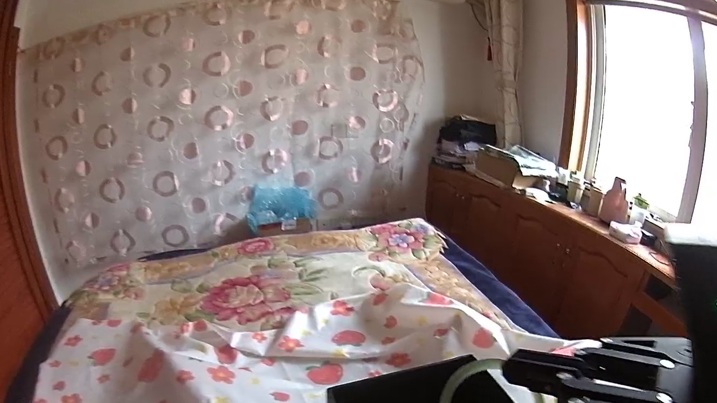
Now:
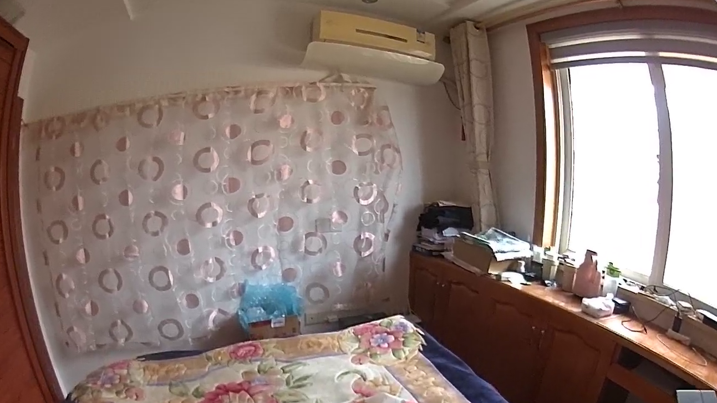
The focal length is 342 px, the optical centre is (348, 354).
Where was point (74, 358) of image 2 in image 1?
[73, 274]
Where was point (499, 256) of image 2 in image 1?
[525, 171]
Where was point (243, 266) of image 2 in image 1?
[254, 169]
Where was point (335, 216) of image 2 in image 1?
[352, 121]
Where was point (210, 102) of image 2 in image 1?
[222, 10]
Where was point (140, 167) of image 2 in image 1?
[145, 75]
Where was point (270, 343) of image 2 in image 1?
[281, 239]
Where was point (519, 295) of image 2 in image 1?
[544, 211]
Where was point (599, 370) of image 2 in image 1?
[624, 296]
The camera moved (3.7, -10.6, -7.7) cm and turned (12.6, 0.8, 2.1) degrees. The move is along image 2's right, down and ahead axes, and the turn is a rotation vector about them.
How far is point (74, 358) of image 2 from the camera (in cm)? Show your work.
In image 1: (73, 274)
Lens distortion: too large to triangulate
Depth ~ 166.0 cm
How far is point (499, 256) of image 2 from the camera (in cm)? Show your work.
In image 1: (525, 171)
Lens distortion: too large to triangulate
Depth ~ 158.7 cm
